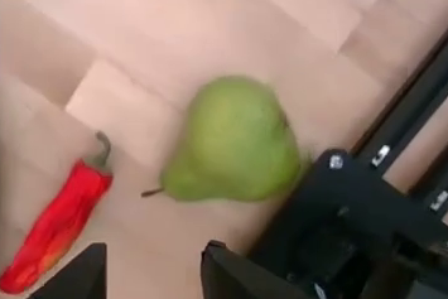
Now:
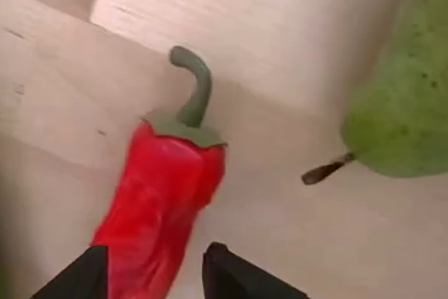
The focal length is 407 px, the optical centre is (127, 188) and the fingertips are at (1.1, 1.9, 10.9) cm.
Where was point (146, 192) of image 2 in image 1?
[76, 191]
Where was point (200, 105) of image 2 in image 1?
[104, 156]
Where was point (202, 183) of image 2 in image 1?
[99, 191]
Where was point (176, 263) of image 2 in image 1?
[83, 222]
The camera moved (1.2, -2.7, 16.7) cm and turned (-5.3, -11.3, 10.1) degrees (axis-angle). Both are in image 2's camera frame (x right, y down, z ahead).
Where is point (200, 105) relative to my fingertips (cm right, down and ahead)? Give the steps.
Same point in image 1: (104, 156)
Lens distortion: small, but the point shifts too little to triangulate reliably
Depth by eye ≈ 12.7 cm
Right of the camera = (x − centre x) × depth / focal length = (200 − 127) × 12.7 / 407 = 2.3 cm
Down from the camera = (y − centre y) × depth / focal length = (105 − 188) × 12.7 / 407 = -2.6 cm
From the fingertips = (right, down, depth) − fingertips = (2.3, -2.6, 12.7) − (1.1, 1.9, 10.9) = (1.2, -4.5, 1.8) cm
Between the fingers? no
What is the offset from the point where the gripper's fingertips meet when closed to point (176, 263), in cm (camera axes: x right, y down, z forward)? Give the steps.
Same point in image 1: (83, 222)
Lens distortion: small
Without the rotation = (83, 222) rotated by (5.3, 11.3, -10.1) degrees = (167, 184)
Parallax in y = 184 − 263 = -79 px
Pixels from centre = 184 − 188 = -4 px
Depth = (focal length × move down − pixels from centre × move ahead) / parallax = (407 × (-2.7) − (-4) × 16.7) / (-79) = (-1098.9 − (-66.8)) / (-79) = -1032.1 / (-79) = 13.1 cm
Right of the camera = (x − centre x) × depth / focal length = (176 − 127) × 13.1 / 407 = 1.6 cm
Down from the camera = (y − centre y) × depth / focal length = (263 − 188) × 13.1 / 407 = 2.4 cm
From the fingertips = (right, down, depth) − fingertips = (1.6, 2.4, 13.1) − (1.1, 1.9, 10.9) = (0.5, 0.5, 2.2) cm
Between the fingers? no
